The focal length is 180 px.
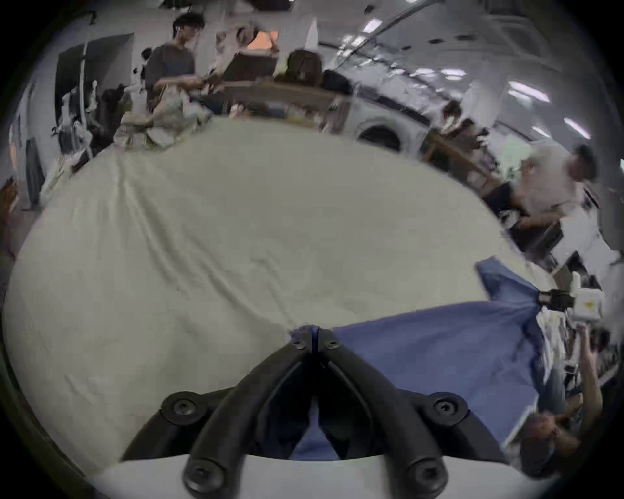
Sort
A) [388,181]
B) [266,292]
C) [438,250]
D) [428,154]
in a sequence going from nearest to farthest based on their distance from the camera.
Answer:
1. [266,292]
2. [438,250]
3. [388,181]
4. [428,154]

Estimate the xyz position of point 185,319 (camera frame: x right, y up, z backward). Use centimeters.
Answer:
(-13.6, -7.4, -16.0)

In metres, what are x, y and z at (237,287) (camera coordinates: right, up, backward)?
(-0.088, -0.043, -0.202)

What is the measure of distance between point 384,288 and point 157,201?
404mm

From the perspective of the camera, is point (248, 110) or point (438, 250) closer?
point (438, 250)

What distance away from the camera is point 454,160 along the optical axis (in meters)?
1.072

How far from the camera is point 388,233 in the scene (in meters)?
0.352

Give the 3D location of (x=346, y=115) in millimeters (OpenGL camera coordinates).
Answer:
(217, 853, -964)

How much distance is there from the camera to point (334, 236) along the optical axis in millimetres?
300

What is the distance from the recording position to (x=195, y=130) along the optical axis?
45.4 centimetres

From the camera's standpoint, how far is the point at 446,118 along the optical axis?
1400 millimetres

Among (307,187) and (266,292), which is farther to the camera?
(307,187)

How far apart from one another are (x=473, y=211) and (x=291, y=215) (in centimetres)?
101.2

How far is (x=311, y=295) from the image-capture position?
0.728ft

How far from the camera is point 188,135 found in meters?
0.424

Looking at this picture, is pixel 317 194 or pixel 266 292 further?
pixel 317 194

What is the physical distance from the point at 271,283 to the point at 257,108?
1.836 meters

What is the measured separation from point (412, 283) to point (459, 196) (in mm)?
977

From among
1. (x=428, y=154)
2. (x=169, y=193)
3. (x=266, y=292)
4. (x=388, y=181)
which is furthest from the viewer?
(x=428, y=154)

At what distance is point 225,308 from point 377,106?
4.265ft

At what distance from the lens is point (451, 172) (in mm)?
1799

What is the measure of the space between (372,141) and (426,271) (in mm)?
1140

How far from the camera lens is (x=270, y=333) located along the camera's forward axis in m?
0.180
